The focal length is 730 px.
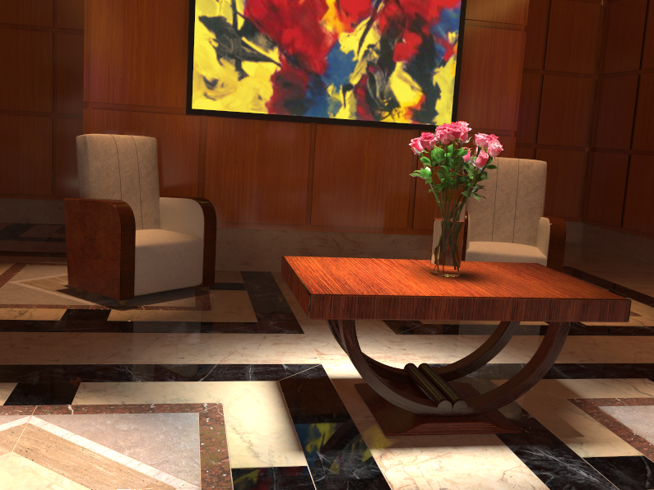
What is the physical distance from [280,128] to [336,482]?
137 inches

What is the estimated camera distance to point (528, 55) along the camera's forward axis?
7846 millimetres

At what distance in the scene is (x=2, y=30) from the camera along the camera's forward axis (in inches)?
270

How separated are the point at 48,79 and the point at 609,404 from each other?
597 cm

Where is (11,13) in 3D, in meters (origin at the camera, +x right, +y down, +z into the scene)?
(-2.96, -2.17, 6.86)

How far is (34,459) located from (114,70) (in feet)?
11.1

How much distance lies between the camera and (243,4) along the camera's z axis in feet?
16.6

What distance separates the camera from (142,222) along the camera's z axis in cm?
469

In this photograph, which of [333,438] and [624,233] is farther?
[624,233]

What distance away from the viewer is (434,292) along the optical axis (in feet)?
8.24

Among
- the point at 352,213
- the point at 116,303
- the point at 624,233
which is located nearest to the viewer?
the point at 116,303

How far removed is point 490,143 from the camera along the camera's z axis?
2660mm

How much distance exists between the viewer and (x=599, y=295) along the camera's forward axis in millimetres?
2627

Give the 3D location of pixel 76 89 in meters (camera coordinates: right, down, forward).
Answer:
(-2.42, -1.51, 7.07)

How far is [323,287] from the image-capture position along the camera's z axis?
2.48m

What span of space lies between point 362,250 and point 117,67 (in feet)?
7.25

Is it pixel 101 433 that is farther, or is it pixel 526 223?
pixel 526 223

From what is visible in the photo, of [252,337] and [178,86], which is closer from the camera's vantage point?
[252,337]

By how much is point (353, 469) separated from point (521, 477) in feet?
1.77

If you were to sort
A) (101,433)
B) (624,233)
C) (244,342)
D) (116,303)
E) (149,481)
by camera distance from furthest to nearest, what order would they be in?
1. (624,233)
2. (116,303)
3. (244,342)
4. (101,433)
5. (149,481)

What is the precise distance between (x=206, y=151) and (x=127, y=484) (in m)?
3.40

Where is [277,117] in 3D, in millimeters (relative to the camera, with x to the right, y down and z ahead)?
(-353, -912, 5229)

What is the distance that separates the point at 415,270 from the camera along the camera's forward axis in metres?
2.90
